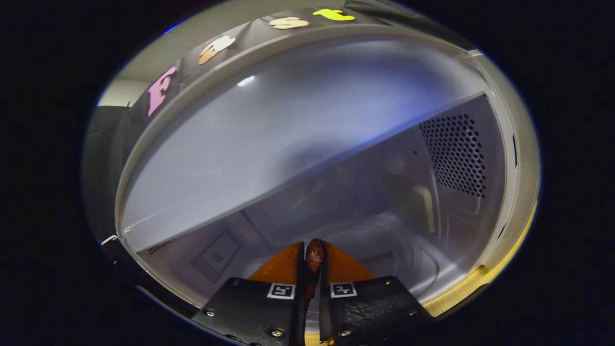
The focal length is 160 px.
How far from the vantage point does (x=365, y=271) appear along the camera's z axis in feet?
0.279

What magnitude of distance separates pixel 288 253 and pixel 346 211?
7.46 inches

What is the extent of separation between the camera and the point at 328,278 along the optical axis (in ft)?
0.257

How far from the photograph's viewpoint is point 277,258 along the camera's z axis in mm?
106

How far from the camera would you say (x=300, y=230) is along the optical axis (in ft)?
0.969

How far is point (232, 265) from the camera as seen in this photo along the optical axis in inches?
7.70

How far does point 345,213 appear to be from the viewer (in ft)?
0.939

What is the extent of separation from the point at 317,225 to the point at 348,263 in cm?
19.9

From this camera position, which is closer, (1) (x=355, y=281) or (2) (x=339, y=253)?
(1) (x=355, y=281)

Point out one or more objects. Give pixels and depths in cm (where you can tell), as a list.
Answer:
- open microwave (504, 144)
- glass turntable (394, 254)
- vent grille (213, 256): 17.7 cm

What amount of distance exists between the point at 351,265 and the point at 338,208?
7.54 inches

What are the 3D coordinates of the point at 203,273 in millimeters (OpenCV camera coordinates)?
(-149, 149, 137)

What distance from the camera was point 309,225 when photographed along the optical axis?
0.293m

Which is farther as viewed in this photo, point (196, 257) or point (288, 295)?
point (196, 257)

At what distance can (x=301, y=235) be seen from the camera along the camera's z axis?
296mm

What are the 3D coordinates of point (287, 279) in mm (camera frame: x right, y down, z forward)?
(-15, 72, 79)

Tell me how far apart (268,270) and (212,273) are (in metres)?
0.154

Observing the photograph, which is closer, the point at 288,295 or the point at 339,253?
the point at 288,295
